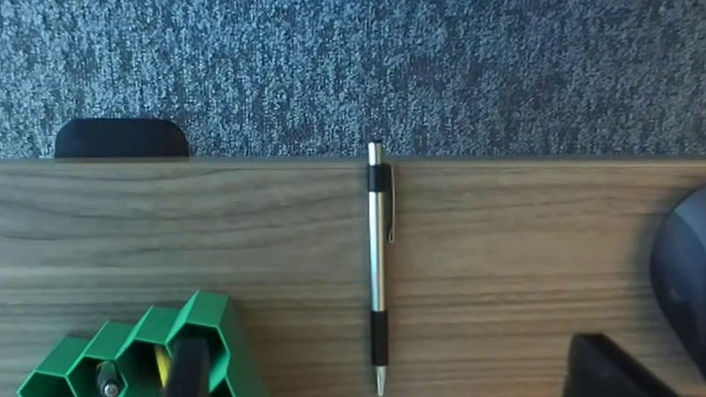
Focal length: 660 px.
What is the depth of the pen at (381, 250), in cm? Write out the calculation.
Real size ≈ 12.3 cm
Edge pixels: (380, 143), (384, 391)
Apparent size = √((384 - 380)² + (391 - 143)²) = 248 px
Distance = focal length · real size / apparent size = 660 · 12.3 / 248 = 32.7 cm
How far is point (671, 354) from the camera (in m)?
0.321
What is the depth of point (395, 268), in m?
0.316
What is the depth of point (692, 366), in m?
0.323
